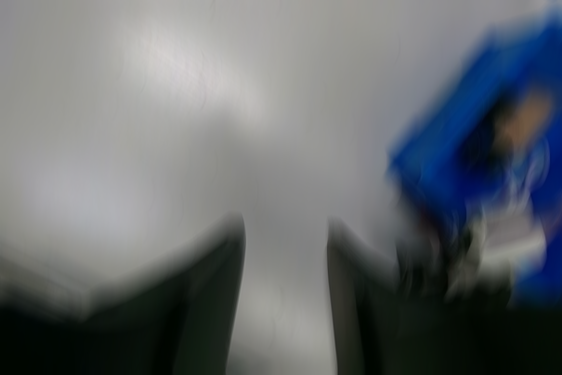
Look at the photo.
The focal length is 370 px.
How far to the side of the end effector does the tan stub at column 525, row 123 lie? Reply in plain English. For the fingers to line up with the tan stub at column 525, row 123, the hand should shift 9.0 inches to the right.
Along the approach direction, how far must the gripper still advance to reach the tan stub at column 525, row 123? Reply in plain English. Moving straight along its axis, the tool tip reaches the level of the tan stub at column 525, row 123 after 7.9 inches.
